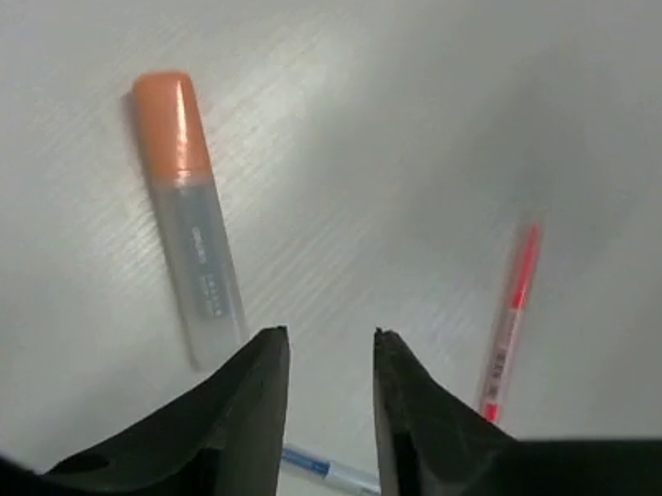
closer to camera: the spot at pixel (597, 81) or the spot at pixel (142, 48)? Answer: the spot at pixel (142, 48)
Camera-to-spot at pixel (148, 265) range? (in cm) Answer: about 26.4 cm
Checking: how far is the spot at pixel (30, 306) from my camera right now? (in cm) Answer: about 24.8 cm
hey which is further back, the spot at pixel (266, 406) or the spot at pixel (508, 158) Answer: the spot at pixel (508, 158)
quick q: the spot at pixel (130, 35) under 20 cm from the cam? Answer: no
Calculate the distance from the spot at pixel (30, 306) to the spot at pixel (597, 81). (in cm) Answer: about 30.8 cm
